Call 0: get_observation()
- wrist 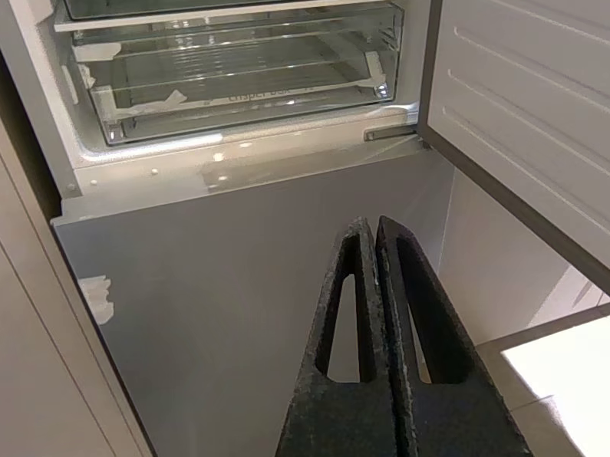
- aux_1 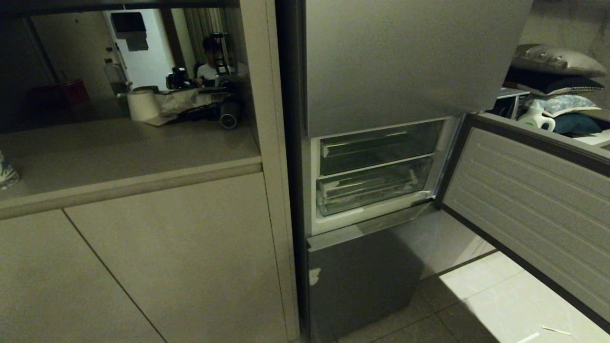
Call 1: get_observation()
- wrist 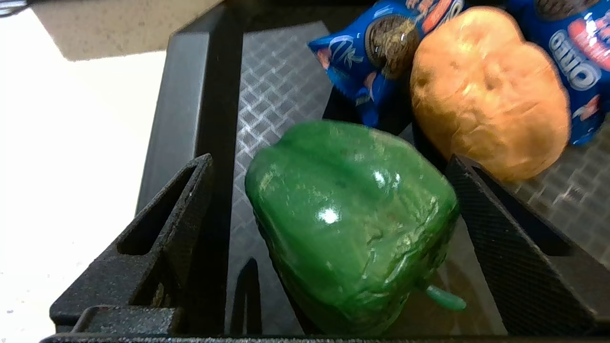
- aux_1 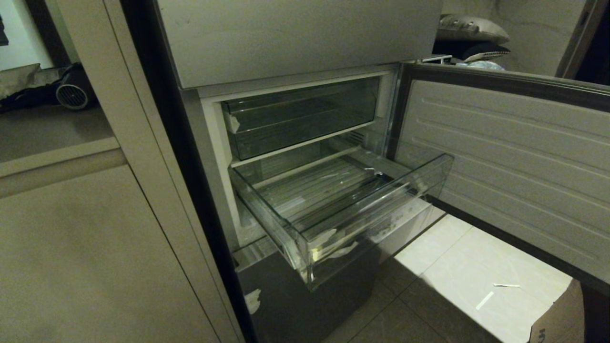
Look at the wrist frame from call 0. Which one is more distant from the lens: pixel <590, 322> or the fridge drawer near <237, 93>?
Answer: pixel <590, 322>
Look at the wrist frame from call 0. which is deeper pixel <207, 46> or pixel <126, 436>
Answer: pixel <126, 436>
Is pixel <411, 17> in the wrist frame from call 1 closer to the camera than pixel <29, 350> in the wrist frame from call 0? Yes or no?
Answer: yes
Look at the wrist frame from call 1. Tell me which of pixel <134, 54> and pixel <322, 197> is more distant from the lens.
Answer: pixel <134, 54>
